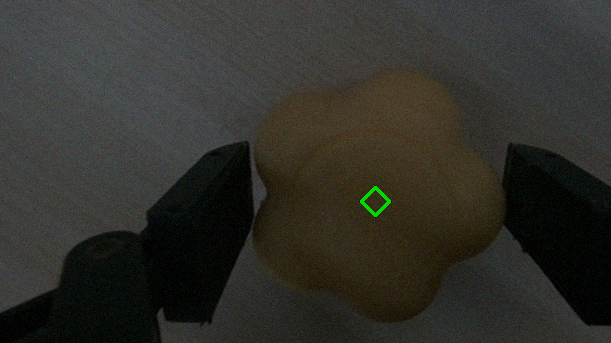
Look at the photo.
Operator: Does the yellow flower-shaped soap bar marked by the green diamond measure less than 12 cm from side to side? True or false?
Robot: true
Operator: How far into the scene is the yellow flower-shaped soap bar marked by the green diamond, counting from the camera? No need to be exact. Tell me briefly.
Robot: It's about 8 cm away.
